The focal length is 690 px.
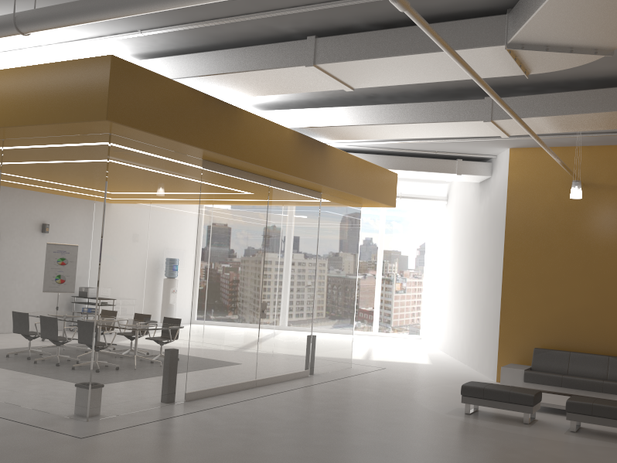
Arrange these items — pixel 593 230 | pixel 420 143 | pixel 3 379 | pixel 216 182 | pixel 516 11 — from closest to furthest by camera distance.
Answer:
pixel 516 11, pixel 3 379, pixel 216 182, pixel 593 230, pixel 420 143

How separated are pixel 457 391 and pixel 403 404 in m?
1.92

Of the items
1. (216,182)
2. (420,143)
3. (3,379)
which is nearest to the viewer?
(3,379)

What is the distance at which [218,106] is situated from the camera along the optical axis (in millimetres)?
8797

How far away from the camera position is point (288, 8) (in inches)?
274

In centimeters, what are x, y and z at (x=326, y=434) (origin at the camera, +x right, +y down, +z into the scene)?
(21, 234, 786)

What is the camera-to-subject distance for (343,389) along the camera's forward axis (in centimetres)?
1105

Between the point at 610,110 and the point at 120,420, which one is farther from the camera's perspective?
the point at 610,110

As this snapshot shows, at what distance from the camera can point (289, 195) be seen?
37.3 ft

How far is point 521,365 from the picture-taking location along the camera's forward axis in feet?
40.6

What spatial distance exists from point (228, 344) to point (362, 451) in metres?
3.33

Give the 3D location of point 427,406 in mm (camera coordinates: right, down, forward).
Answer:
(1750, 2573, 10020)

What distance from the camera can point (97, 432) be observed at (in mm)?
7229

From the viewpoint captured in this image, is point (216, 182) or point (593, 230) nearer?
point (216, 182)

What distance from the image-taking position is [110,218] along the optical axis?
788 cm

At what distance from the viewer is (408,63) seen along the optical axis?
724cm

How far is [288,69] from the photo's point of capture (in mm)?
7719

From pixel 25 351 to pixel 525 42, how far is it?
21.5ft

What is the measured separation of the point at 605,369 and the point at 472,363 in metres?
3.49

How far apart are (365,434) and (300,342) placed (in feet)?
12.9

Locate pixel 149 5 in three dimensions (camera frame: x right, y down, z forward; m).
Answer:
(-1.33, -1.89, 5.75)

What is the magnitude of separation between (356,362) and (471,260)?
363 cm

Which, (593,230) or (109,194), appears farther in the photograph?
(593,230)
